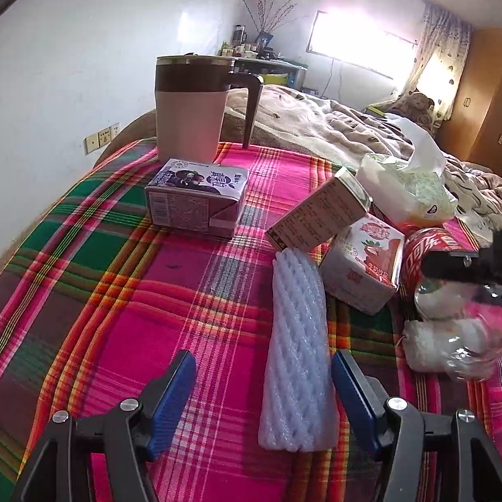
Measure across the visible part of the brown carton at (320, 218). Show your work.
Actual size ≈ 3.0 cm
Edges: (304, 199), (334, 235)
Size in the image = √((334 − 304)² + (235 − 199)²) = 47 px
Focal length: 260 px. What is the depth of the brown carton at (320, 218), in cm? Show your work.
Distance from the camera = focal length × actual size ÷ size in the image = 260 × 3.0 ÷ 47 = 16.6 cm
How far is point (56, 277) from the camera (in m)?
0.138
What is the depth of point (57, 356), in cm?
10.7
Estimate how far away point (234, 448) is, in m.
0.104
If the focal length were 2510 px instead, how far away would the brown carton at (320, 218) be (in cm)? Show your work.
Distance from the camera = focal length × actual size ÷ size in the image = 2510 × 3.0 ÷ 47 = 160.2 cm
